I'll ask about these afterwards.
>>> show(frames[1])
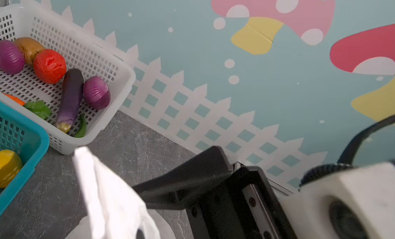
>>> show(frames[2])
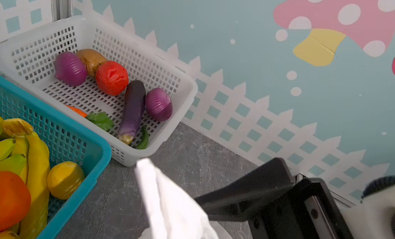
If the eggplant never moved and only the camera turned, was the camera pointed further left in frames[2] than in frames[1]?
Yes.
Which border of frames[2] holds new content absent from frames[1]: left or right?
Left.
